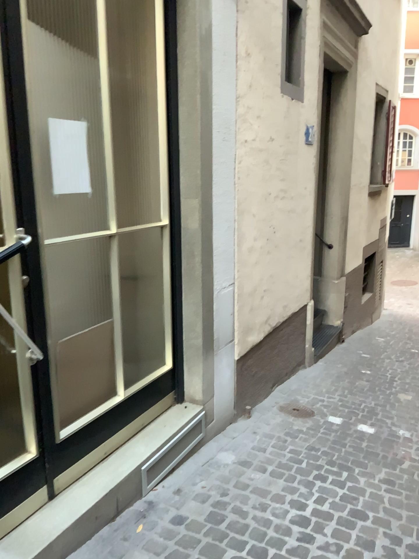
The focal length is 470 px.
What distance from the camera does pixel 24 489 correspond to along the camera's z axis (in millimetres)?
1886

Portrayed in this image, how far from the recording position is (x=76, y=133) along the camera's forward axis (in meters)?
2.00

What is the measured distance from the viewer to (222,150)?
2.72m

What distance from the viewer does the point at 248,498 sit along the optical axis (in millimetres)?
2383

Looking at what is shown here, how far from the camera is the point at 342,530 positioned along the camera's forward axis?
2203mm

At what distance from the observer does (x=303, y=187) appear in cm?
422

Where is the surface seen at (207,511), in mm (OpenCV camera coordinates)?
(-6, 1143, 2250)

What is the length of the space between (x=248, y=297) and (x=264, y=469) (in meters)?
1.11

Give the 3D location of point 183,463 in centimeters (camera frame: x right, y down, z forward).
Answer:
(-14, 107, 264)

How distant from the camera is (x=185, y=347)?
2820 millimetres

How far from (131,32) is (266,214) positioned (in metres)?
1.48

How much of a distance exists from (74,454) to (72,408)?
20cm

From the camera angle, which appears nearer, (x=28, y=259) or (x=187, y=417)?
(x=28, y=259)

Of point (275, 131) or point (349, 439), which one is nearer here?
point (349, 439)

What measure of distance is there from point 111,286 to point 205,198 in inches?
31.3

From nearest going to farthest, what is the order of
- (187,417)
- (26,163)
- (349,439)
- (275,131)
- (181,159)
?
(26,163) < (181,159) < (187,417) < (349,439) < (275,131)

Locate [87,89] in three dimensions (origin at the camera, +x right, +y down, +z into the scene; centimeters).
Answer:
(-58, -88, 223)

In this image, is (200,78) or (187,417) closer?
(200,78)

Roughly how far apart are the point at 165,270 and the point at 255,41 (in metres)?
1.57

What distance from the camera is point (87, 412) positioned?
2.25 metres

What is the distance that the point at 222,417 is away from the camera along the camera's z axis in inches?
122

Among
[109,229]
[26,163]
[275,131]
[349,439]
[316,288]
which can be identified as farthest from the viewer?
[316,288]

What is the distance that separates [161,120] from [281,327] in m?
2.08
